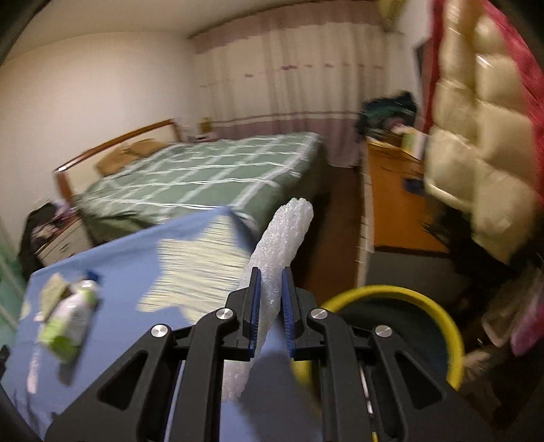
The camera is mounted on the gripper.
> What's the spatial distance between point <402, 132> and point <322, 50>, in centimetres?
The straight-line distance between point <402, 132> and point <322, 50> is 168.7 centimetres.
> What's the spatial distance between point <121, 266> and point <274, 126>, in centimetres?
The straight-line distance between point <121, 266> and point <274, 126> is 290.9 centimetres.
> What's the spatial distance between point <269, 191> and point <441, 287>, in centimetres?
The straight-line distance between point <269, 191> and point <441, 287> is 80.6 centimetres.
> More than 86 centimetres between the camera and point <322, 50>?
Yes
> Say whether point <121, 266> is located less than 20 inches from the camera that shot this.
Yes
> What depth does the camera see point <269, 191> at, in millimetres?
Point <269, 191> lies at roughly 933 millimetres from the camera.
